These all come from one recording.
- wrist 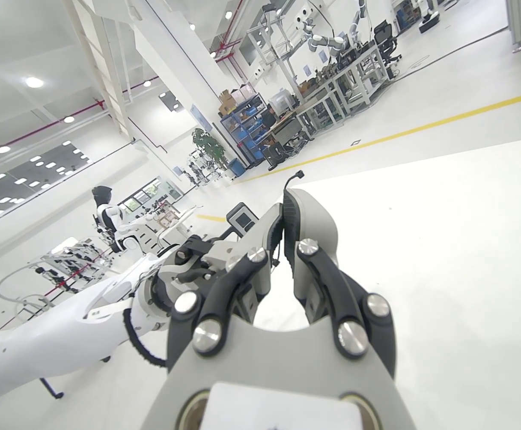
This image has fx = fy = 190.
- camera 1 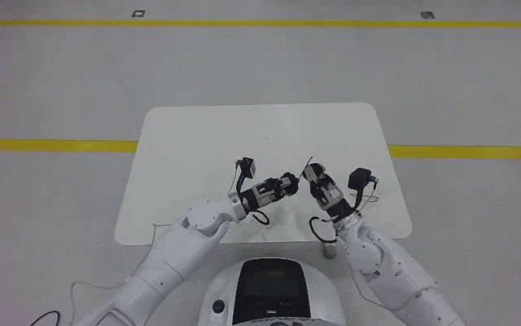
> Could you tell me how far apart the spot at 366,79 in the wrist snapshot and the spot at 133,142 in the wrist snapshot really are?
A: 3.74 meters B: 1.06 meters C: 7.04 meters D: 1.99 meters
C
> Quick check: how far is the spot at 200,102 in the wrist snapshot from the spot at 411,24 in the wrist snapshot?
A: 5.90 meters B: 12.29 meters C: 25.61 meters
A
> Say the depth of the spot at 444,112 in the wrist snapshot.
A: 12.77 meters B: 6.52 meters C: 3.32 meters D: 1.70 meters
D
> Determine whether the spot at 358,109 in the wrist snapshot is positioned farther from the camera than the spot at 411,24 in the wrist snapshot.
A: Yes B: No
B
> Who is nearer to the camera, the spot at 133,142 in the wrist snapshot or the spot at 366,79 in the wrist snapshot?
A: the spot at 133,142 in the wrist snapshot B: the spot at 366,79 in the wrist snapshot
B
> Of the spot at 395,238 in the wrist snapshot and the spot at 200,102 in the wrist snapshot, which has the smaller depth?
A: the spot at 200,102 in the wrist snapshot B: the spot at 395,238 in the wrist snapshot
B
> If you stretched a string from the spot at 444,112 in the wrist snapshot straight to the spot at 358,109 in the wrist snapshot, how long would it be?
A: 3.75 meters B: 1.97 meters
B
